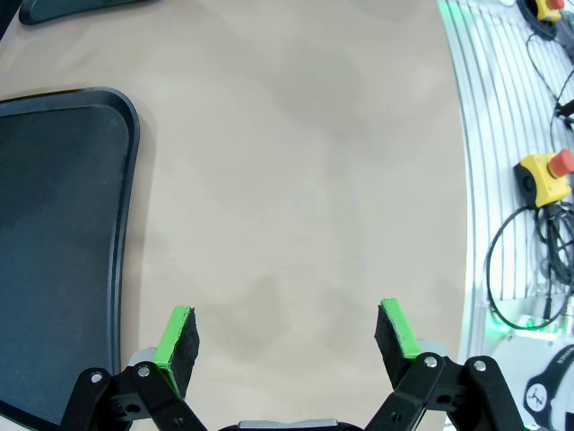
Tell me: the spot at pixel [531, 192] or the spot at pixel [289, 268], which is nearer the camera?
The spot at pixel [289, 268] is in front.
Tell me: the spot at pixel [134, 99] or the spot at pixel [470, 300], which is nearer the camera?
The spot at pixel [134, 99] is in front.
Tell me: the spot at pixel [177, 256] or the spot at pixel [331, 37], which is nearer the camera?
The spot at pixel [177, 256] is in front.
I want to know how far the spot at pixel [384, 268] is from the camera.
267 mm.
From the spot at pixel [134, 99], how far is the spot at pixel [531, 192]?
Approximately 559 mm.
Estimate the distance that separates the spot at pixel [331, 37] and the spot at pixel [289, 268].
That's roughly 235 mm.
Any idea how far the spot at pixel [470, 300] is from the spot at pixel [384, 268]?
approx 243 mm
